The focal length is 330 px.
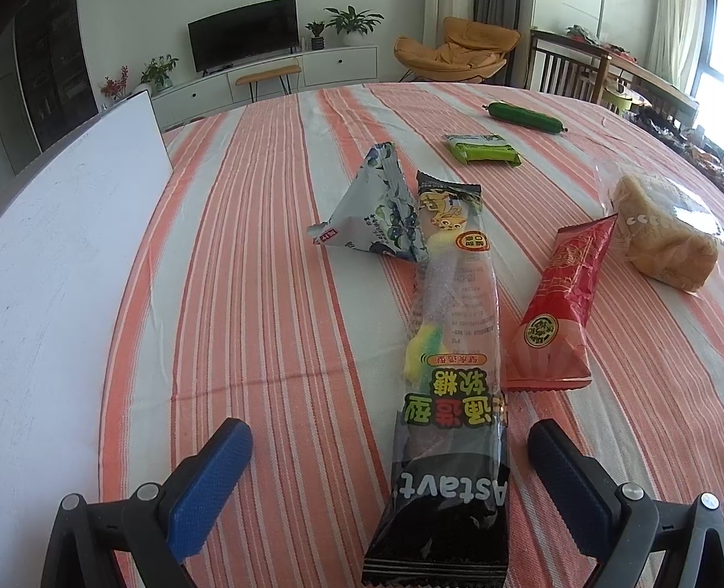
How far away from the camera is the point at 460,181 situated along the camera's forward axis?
223 millimetres

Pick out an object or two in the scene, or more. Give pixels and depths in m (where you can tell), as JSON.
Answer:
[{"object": "flat white board", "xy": [51, 239]}, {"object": "long clear-and-black candy packet", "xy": [450, 387]}, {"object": "red sachet", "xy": [561, 303], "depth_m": 0.106}]

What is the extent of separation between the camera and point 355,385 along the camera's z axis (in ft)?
0.40

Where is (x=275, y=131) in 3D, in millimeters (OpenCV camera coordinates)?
(-98, -182, 322)

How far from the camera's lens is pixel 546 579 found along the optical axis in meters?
0.06

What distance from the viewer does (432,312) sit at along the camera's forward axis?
131 mm

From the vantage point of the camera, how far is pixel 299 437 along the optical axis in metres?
0.11

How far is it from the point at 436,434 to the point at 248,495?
0.07 m

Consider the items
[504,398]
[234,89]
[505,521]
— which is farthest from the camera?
[234,89]

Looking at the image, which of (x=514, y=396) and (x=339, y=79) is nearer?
(x=514, y=396)

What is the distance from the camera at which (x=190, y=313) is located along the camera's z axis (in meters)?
0.15

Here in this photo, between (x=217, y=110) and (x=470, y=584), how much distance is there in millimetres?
2913

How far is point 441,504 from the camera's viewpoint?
7.6 cm

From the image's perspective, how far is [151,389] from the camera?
0.12 metres

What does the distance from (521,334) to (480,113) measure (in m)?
0.35

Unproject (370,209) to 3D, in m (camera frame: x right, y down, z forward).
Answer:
(0.004, -0.039, 0.148)

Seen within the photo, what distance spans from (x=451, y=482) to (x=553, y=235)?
16.6 cm

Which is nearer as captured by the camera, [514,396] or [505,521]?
[505,521]
